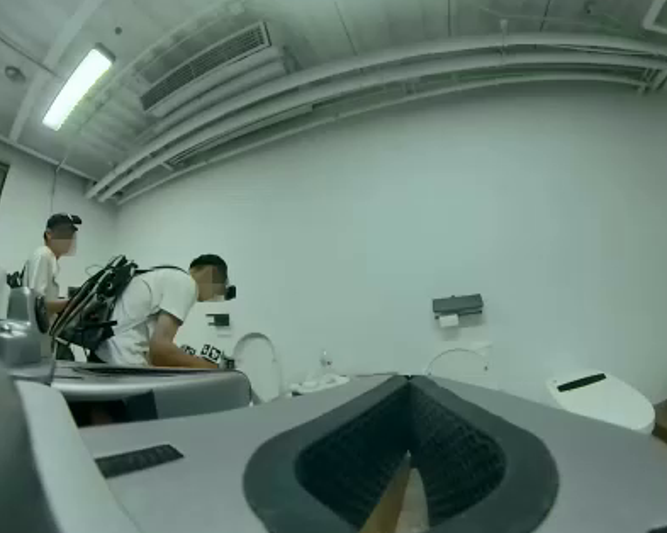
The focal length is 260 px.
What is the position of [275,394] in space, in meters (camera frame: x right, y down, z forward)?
(-0.362, 0.741, 1.475)

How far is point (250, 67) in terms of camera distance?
1.54 meters

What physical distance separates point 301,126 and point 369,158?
667mm

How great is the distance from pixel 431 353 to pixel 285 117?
6.878ft

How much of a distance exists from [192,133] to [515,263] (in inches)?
107.91

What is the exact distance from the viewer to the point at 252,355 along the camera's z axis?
63.92 inches

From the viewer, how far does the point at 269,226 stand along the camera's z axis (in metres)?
1.99

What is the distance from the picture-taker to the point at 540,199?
1.20 meters

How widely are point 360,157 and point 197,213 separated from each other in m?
1.61

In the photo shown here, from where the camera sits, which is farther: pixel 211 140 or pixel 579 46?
pixel 211 140

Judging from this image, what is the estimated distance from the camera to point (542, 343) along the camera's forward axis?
1.13m

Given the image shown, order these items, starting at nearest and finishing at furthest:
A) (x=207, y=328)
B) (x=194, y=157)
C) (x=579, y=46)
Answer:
(x=579, y=46) → (x=207, y=328) → (x=194, y=157)

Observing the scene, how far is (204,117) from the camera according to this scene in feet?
6.02

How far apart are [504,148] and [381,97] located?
0.99 metres

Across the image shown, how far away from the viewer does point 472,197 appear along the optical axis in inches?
54.36

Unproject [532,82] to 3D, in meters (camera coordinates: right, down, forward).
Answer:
(1.383, -1.404, 1.254)

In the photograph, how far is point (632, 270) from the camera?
2.920 ft

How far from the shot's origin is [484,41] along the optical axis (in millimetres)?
1006

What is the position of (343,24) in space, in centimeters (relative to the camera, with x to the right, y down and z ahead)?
(-4.4, -167.1, 140.4)

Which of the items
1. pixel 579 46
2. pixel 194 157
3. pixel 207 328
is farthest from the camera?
pixel 194 157

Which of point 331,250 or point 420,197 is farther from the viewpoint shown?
point 331,250

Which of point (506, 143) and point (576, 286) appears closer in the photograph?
point (576, 286)

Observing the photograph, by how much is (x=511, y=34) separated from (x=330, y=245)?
5.853 feet
